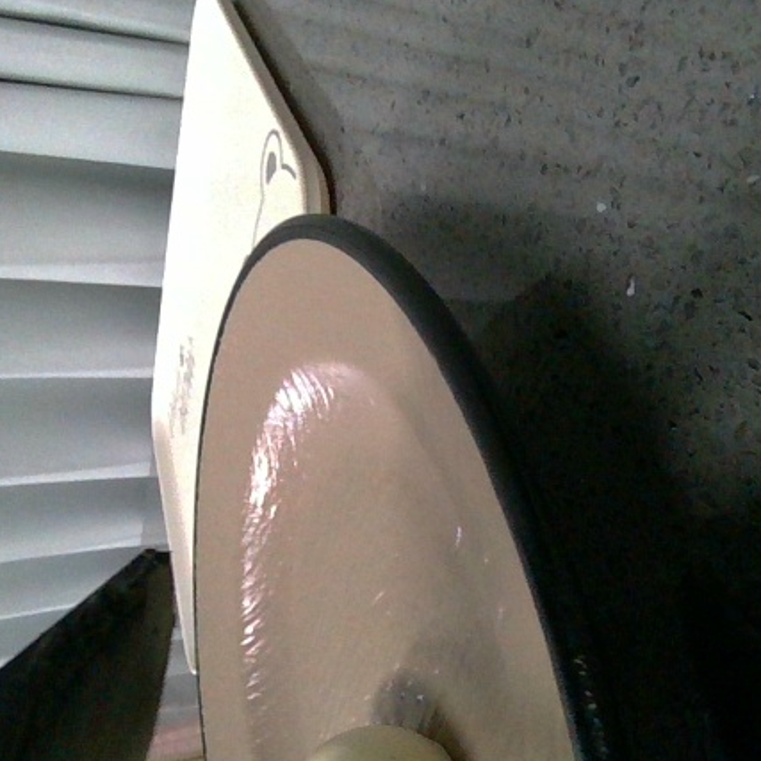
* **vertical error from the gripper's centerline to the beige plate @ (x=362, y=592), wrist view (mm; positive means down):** 71
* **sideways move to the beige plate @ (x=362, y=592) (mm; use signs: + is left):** 6
